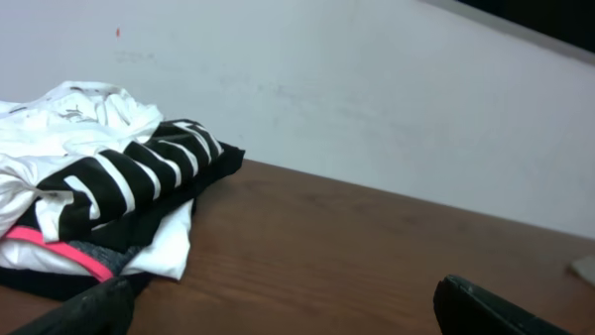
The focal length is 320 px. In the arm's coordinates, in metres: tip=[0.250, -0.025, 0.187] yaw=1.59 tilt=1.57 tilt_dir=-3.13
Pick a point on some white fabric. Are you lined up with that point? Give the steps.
White fabric: pixel (86, 119)
Where the gripper would land if lowered straight down: below the picture
Gap right in the picture ≈ -0.184 m
Gap up in the picture ≈ 0.243 m
Picture right, in the arm's axes = (cos(yaw), sin(yaw)) = (cos(1.59), sin(1.59)) = (-0.019, 1.000)
Picture up, in the arm's axes = (-sin(yaw), cos(yaw)) = (-1.000, -0.019)
Move = gap right · picture right + gap up · picture up = -0.184 · (-0.019, 1.000) + 0.243 · (-1.000, -0.019) = (-0.240, -0.189) m
Target = tip + move = (0.250, -0.025) + (-0.240, -0.189) = (0.010, -0.214) m
Length of the move = √((-0.240)² + (-0.189)²) = 0.305 m
Lined up (within 0.02 m)? 0.305 ≥ 0.02, so no
